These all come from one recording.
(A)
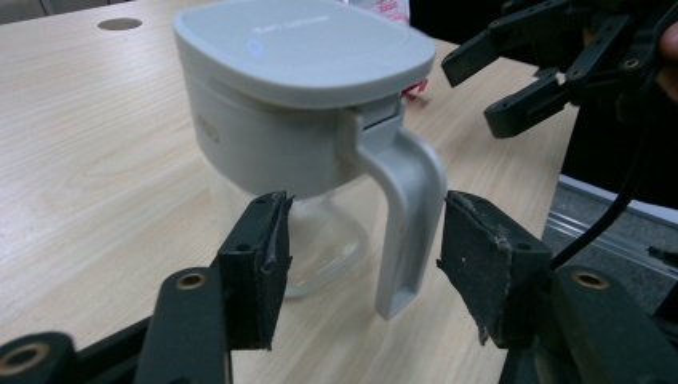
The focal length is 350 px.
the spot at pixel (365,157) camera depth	4.9in
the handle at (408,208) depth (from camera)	4.5in
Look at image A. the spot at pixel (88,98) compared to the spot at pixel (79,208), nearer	the spot at pixel (79,208)
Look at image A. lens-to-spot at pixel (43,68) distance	12.8in
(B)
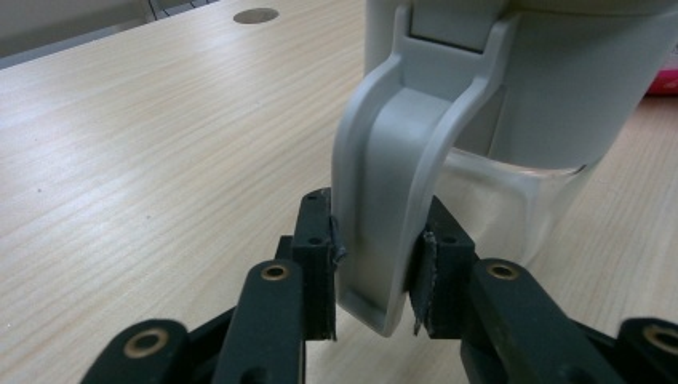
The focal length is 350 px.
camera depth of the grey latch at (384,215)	3.0in
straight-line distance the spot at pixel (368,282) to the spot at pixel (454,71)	2.1in
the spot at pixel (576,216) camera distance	6.3in
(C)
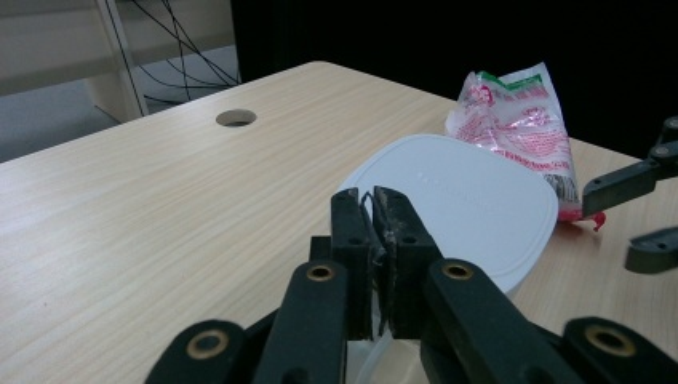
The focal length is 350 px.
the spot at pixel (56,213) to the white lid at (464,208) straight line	12.4in
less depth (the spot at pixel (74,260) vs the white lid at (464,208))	the white lid at (464,208)
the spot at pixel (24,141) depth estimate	62.0in
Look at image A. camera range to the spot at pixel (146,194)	8.3in
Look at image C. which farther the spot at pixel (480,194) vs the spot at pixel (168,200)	the spot at pixel (168,200)
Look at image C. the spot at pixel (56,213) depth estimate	11.1in
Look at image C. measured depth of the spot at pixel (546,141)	11.9in
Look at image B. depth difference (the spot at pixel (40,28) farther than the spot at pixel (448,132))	43.7in
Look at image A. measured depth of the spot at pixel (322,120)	4.9in
